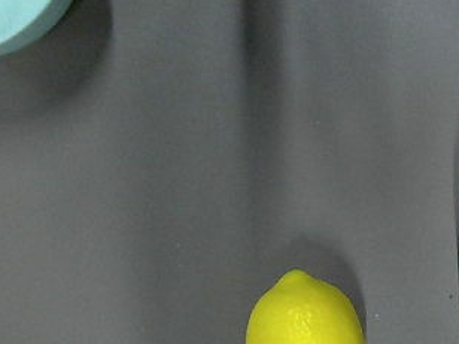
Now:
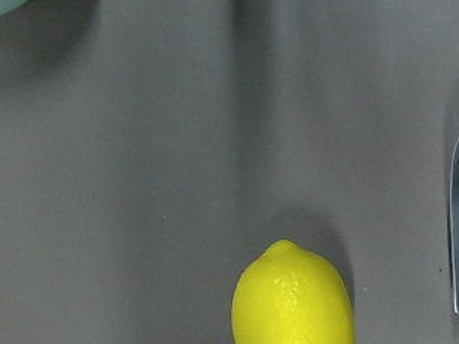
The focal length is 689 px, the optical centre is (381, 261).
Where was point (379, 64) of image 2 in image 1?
[388, 93]
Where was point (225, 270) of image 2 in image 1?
[238, 297]
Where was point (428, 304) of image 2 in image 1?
[439, 329]
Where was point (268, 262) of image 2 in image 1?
[281, 293]
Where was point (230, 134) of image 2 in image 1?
[242, 163]
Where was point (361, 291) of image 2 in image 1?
[372, 317]
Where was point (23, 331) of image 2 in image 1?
out of view
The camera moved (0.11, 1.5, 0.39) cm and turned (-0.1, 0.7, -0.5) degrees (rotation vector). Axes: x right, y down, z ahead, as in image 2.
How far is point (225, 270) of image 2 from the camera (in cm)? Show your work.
In image 1: (238, 297)
Lens distortion: small
Corrected for the turn = (238, 297) rotated by (0.1, -0.7, 0.5) degrees = (229, 295)
Disparity in y = 295 - 270 = 25 px
Pixels from centre = 295 - 261 = 34 px
Depth = (focal length · move down - pixels from centre · move ahead) / disparity = (689 · 1.5 - 34 · 0.39) / 25 = (1033.5 - 13.26) / 25 = 1020.24 / 25 = 40.8 cm
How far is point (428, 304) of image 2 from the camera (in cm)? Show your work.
In image 1: (439, 329)
Lens distortion: small
Corrected for the turn = (439, 329) rotated by (0.1, -0.7, 0.5) degrees = (430, 328)
Disparity in y = 328 - 304 = 24 px
Pixels from centre = 328 - 261 = 67 px
Depth = (focal length · move down - pixels from centre · move ahead) / disparity = (689 · 1.5 - 67 · 0.39) / 24 = (1033.5 - 26.13) / 24 = 1007.37 / 24 = 42.0 cm
